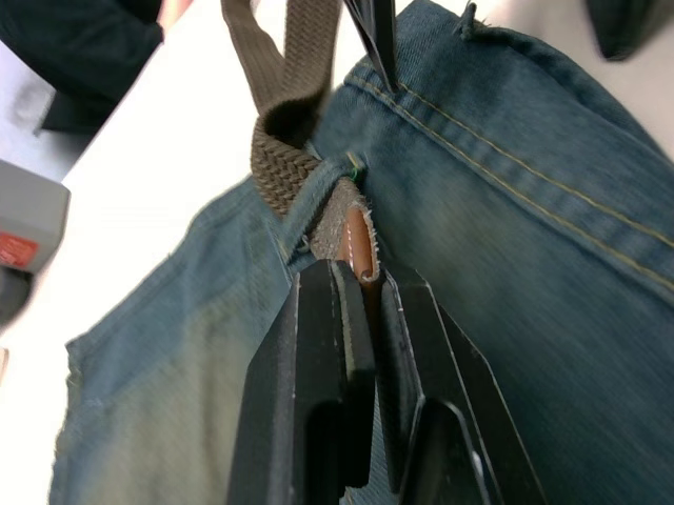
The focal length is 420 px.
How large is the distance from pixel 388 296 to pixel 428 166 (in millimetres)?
92

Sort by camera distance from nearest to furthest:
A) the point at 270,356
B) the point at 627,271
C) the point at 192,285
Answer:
the point at 270,356
the point at 627,271
the point at 192,285

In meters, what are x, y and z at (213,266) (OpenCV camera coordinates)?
(-0.065, 0.008, 0.221)

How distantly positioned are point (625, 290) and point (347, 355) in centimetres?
7.7

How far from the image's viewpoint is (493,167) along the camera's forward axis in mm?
137

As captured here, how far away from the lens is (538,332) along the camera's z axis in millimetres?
107

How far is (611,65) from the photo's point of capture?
5.03 inches

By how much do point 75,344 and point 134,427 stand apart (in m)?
0.12

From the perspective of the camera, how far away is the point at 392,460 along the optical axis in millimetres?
66

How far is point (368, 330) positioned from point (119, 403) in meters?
0.22

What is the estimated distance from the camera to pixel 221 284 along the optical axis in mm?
209

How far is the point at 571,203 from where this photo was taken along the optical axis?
114mm

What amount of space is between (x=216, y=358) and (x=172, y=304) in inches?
2.41

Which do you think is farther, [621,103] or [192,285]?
[192,285]

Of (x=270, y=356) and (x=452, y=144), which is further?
(x=452, y=144)

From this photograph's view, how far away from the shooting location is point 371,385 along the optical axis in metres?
0.06

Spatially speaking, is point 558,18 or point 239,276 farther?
point 239,276

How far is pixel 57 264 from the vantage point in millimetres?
464

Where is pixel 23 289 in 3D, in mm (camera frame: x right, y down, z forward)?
(-356, 43, 469)

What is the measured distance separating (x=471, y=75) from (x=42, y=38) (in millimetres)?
939

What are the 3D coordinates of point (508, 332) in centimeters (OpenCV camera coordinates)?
(4.7, 2.2, 11.1)

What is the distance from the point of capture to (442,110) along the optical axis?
0.16 metres

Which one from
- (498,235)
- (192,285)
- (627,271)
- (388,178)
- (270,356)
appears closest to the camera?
(270,356)
